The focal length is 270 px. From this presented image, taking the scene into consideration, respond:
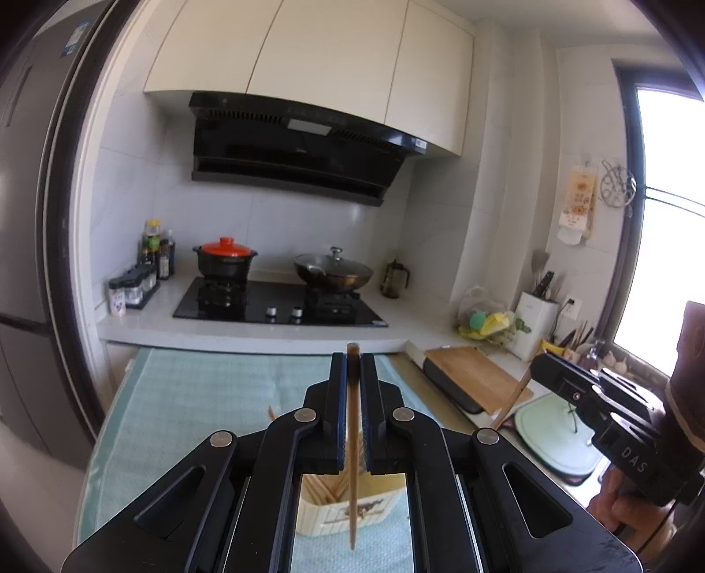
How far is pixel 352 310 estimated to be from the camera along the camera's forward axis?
1.06m

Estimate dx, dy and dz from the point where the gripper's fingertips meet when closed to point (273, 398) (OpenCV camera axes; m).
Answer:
(-0.183, 0.218, 0.465)

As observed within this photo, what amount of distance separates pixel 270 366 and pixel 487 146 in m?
1.12

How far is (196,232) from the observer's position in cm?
106.7

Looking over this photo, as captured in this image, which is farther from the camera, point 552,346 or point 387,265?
point 387,265

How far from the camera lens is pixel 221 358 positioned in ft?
2.24

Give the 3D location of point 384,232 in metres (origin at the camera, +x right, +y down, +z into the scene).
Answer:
(0.175, -0.308, 1.390)

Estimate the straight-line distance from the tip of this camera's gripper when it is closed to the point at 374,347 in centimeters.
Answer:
76.5

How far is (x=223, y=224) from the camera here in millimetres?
1108

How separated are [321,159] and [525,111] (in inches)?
36.87

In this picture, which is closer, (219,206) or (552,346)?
(552,346)

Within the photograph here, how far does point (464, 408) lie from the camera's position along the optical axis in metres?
0.62

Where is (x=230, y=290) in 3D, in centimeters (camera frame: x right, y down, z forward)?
(-42.8, -0.4, 91.0)

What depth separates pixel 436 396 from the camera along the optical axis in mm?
720

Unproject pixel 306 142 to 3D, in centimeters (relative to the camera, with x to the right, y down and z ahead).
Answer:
(-17.2, -58.4, 94.5)

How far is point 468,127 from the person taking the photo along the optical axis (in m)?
0.93

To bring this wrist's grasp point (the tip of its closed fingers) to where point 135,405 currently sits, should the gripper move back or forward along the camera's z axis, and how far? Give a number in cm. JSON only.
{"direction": "forward", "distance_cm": 28.6}

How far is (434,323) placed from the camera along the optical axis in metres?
1.11

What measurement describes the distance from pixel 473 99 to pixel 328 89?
0.65m

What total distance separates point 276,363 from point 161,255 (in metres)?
0.71

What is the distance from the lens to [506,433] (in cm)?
48.6

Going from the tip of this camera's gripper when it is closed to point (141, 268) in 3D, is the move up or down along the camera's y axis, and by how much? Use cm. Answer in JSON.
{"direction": "up", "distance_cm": 11.8}

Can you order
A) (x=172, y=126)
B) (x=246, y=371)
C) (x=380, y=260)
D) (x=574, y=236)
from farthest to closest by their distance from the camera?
(x=380, y=260) → (x=172, y=126) → (x=574, y=236) → (x=246, y=371)

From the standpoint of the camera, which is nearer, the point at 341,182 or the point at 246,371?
the point at 246,371

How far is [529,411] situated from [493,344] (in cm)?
44.4

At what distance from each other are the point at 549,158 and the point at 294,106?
101.1 cm

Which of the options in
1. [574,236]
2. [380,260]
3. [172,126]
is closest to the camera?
[574,236]
